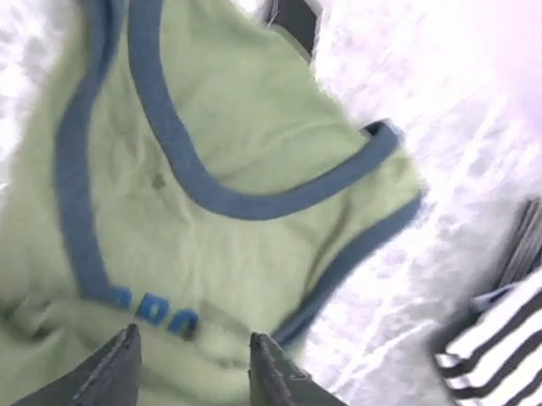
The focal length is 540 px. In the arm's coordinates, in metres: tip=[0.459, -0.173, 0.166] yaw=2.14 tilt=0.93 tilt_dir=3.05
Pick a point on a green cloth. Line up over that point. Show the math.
Green cloth: at (264, 130)
Going straight down, the gripper lands at: (26, 272)
Offset right in the image ≈ 0.153 m
Offset up in the image ≈ 0.072 m
Image right, in the arm's axes = (cos(yaw), sin(yaw)) = (cos(2.14), sin(2.14)) = (-0.539, 0.842)
Image up, in the arm's axes = (-sin(yaw), cos(yaw)) = (-0.842, -0.539)
Move = offset right × image right + offset up × image up = 0.153 × (-0.539, 0.842) + 0.072 × (-0.842, -0.539) = (-0.143, 0.090) m
Goal = tip + move = (0.459, -0.173) + (-0.143, 0.090) = (0.316, -0.083) m
Distance to move = √((-0.143)² + 0.090²) = 0.169 m
Lined up before the move (within 0.02 m)? 0.169 ≥ 0.02, so no
